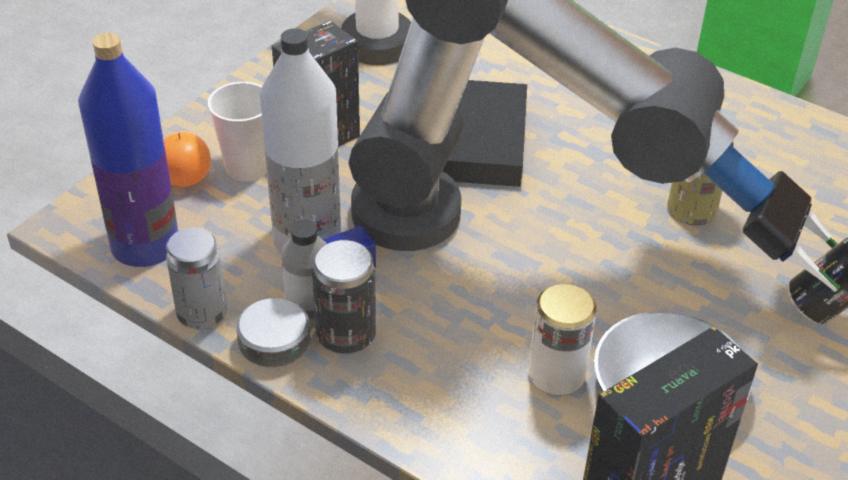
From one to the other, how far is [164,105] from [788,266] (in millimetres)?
1666

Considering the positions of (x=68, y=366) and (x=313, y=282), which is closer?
(x=68, y=366)

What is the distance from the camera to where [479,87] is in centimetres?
177.4

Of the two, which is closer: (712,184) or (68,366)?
(68,366)

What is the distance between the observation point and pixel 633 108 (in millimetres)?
1383

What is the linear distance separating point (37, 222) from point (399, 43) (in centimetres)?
59.3

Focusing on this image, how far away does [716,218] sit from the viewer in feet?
5.377

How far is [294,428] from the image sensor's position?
216.8 centimetres

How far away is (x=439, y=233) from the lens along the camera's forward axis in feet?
5.173

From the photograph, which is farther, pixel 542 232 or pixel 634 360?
pixel 542 232

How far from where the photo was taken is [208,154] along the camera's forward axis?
5.402 feet

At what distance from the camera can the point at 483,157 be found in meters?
1.662

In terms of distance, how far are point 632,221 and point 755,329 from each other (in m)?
0.227

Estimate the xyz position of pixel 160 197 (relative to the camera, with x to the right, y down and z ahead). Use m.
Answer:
(-0.319, -0.051, 1.499)

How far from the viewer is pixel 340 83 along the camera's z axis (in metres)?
1.660

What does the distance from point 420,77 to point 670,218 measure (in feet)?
1.398

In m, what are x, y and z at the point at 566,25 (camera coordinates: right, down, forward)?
(0.155, -0.233, 1.348)

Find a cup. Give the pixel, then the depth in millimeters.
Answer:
(242,133), 1605 millimeters
